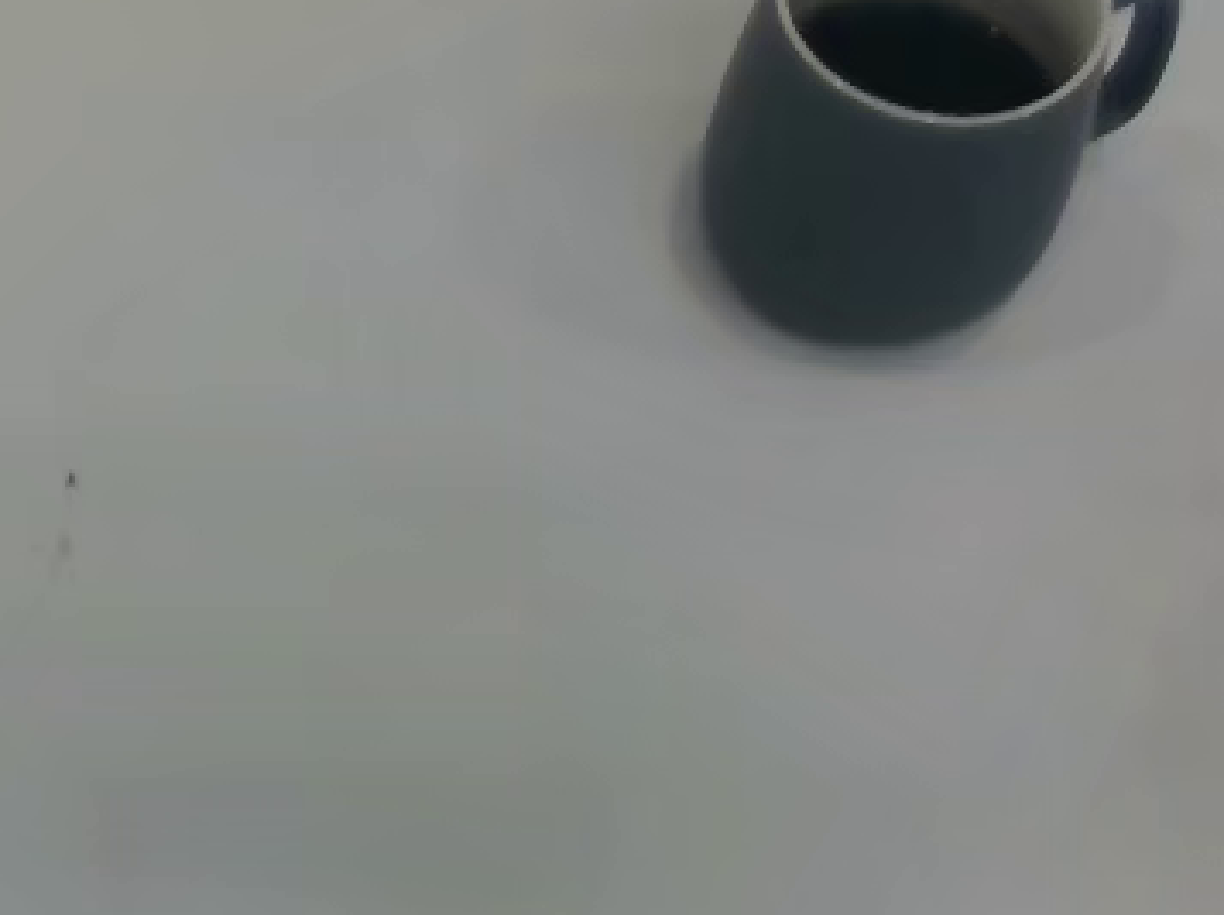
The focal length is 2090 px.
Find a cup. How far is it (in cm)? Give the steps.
Pixel: (900, 118)
Opposite edges: (733, 63), (1074, 177)
Apparent size = sqrt((1074 - 733)^2 + (177 - 63)^2) = 360 px
Physical size: about 8.9 cm
Depth = focal length * physical size / apparent size = 2090 * 8.9 / 360 = 51.7 cm
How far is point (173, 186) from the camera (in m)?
0.589
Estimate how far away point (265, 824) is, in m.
0.506
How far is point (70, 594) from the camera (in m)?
0.534
